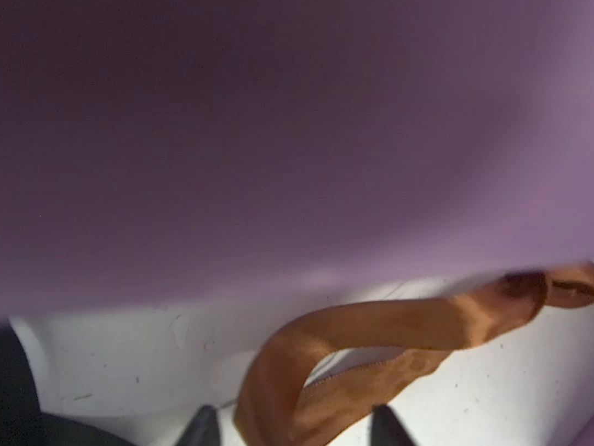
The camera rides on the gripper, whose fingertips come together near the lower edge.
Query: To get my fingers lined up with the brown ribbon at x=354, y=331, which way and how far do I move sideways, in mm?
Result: 20 mm to the right
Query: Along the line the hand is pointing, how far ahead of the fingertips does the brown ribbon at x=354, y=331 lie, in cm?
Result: 4.5 cm
